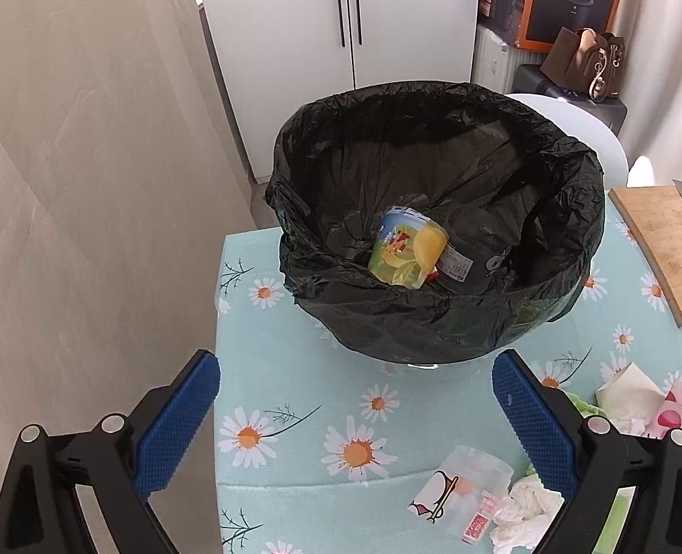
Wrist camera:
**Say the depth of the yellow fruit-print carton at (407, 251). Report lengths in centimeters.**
Approx. 29.7 centimeters

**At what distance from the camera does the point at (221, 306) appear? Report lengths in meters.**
Approx. 0.381 meters

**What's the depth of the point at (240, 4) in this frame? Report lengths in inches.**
Approx. 33.2 inches

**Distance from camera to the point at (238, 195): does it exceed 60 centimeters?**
Yes

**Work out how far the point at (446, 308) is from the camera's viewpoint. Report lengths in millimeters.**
Approx. 160 millimeters

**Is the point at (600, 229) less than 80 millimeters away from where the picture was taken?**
No

